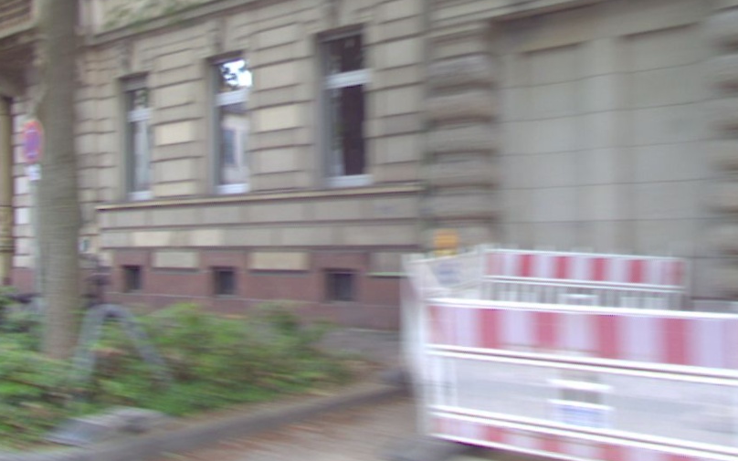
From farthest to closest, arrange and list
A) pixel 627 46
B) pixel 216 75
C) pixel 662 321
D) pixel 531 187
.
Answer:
pixel 216 75 > pixel 531 187 > pixel 627 46 > pixel 662 321

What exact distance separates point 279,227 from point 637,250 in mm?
5476

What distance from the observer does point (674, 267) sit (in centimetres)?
954

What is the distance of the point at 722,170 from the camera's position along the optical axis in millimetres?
9147

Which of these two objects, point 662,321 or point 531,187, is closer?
point 662,321

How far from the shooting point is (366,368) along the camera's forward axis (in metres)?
8.62

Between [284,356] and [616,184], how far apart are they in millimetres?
4492

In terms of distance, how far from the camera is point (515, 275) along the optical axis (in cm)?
1019

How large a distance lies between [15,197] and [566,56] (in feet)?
41.3

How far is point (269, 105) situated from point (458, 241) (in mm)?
4031

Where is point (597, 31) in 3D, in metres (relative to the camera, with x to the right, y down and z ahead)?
(2.60, -2.19, 10.29)

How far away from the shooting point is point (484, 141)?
10.8m

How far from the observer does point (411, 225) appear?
11770 millimetres

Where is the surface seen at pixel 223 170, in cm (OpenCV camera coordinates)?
(-238, -96, 1497)

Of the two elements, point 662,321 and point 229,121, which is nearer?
point 662,321

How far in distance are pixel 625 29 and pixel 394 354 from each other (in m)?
4.32

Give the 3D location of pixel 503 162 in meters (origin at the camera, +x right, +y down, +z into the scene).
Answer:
(1.65, -0.80, 11.10)

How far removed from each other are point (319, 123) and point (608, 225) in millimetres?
4664

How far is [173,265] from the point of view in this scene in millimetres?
14979

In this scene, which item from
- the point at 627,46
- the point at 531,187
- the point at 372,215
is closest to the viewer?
the point at 627,46

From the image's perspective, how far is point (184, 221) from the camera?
14.8 m

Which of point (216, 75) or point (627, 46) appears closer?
point (627, 46)

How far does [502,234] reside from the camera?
36.4ft
